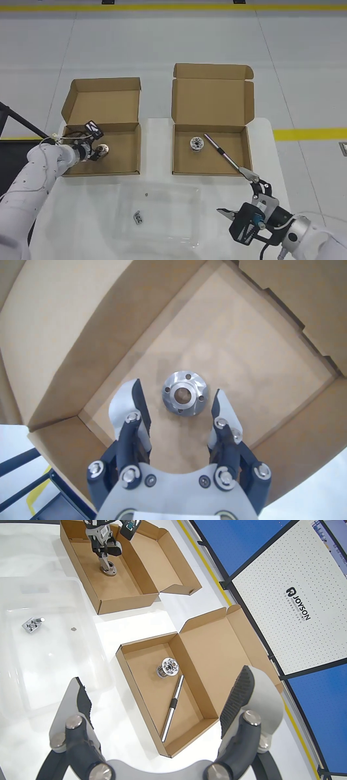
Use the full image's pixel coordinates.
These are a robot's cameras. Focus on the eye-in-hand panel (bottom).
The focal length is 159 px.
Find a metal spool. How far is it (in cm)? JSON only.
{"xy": [169, 667], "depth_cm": 47.5}
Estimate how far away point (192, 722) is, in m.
0.503
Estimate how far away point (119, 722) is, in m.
0.409
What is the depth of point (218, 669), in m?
0.514
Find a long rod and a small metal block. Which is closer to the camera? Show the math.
Long rod: at (173, 706), depth ≈ 47.4 cm
Small metal block: at (33, 623), depth ≈ 37.9 cm
Compare the depths: 37.9 < 47.4
Answer: small metal block
